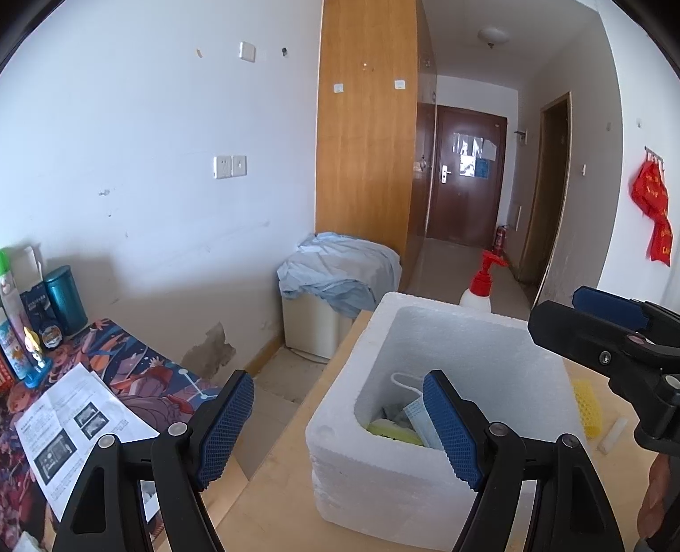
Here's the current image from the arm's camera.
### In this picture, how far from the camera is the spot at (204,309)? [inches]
37.1 inches from the camera.

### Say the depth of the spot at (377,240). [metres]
Maybe 1.644 metres.

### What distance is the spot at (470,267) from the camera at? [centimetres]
It's 293.2 centimetres away.

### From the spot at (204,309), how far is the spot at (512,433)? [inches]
About 41.4 inches, straight-line.

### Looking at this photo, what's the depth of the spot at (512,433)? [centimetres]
Depth: 6.3 centimetres.

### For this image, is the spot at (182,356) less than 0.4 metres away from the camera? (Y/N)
N

